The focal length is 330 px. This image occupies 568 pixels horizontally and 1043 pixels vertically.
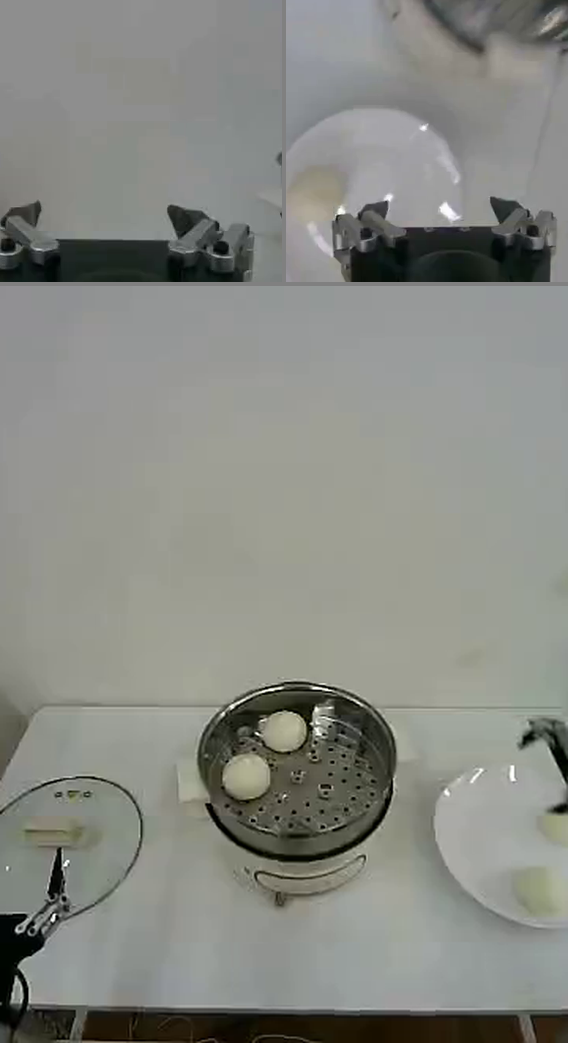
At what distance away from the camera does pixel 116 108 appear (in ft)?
2.374

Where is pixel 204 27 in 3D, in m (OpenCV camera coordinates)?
(0.131, -0.236, 0.696)

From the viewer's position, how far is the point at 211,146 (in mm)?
726

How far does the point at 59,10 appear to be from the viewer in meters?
0.702

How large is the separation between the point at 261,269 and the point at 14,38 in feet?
2.269

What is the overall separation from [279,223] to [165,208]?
23.6cm

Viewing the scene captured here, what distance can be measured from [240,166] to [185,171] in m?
0.113

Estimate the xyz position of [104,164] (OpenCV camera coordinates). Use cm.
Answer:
(-8.5, 5.4, 74.0)

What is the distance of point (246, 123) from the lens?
0.717 metres

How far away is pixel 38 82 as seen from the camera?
722 mm

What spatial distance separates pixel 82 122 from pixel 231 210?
1.236ft

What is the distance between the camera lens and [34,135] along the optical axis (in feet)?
2.416

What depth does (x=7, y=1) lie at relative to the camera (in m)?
0.704

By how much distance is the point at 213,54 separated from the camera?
2.302ft

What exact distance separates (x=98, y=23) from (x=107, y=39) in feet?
0.139

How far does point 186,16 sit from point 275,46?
18.6 centimetres

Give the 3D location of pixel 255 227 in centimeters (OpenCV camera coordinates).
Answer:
(23.9, 18.4, 74.5)

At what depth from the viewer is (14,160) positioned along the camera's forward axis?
0.745 meters
